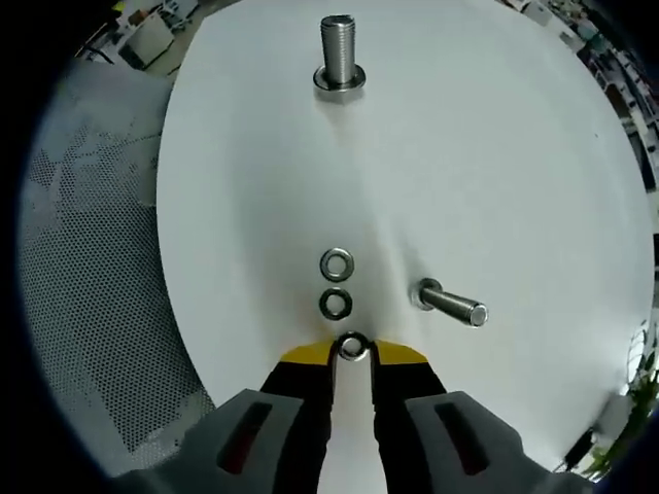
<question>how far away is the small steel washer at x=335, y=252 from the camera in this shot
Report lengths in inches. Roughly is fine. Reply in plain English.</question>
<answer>The depth of the small steel washer at x=335, y=252 is 5 inches.</answer>
